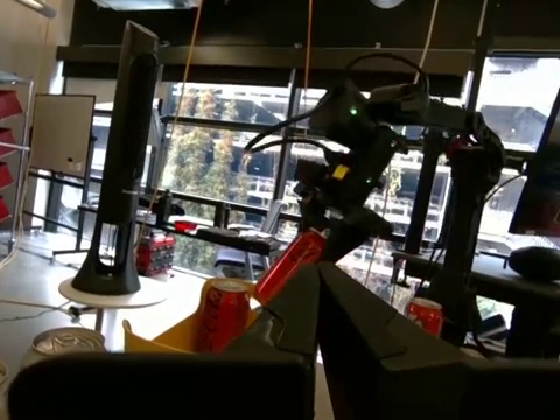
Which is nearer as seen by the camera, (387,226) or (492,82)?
(387,226)

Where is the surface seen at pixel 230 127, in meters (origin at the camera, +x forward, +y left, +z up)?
(3.768, 0.497, 0.819)

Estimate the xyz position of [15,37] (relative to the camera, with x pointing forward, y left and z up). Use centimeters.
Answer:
(369.1, 263.7, 171.7)

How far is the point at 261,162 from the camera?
144.75 inches

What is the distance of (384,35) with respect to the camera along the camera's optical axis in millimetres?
3143

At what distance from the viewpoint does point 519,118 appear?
2932mm

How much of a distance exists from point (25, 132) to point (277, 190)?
2551 mm

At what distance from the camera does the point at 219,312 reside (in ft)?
1.710

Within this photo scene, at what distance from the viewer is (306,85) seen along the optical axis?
3.379m

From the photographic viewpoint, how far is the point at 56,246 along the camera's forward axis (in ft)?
12.512

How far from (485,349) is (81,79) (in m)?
4.609

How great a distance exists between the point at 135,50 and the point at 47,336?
1.285m

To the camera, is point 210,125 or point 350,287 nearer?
point 350,287

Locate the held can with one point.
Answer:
(293, 264)

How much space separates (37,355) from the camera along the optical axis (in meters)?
0.280

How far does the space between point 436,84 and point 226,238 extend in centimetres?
211.5

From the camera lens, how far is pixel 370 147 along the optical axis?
0.505 metres
